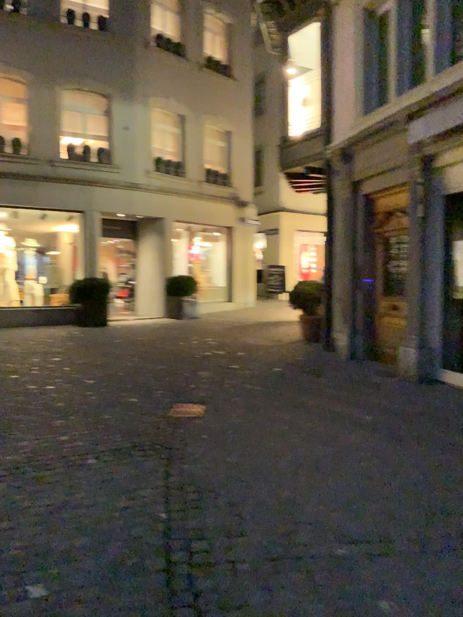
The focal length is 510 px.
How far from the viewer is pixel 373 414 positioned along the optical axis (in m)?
4.59

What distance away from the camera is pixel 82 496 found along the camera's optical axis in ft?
9.82

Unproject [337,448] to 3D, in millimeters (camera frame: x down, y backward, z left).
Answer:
(1090, -3807, -796)

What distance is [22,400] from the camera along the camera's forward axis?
196 inches

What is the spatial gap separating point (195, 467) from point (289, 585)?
139cm

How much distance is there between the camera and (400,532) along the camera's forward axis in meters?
2.57

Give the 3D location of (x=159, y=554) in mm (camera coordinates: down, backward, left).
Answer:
(1191, -2412, 336)

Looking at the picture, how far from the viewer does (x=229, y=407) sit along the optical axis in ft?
16.4

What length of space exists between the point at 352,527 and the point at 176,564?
3.02ft

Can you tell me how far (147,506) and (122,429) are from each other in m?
1.45

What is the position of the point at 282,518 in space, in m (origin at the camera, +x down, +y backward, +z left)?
(1.17, -2.76, -0.28)

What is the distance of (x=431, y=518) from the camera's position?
107 inches

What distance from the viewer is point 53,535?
2.55 metres

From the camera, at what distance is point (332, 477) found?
3.30 metres

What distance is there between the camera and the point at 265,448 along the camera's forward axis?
12.6 ft
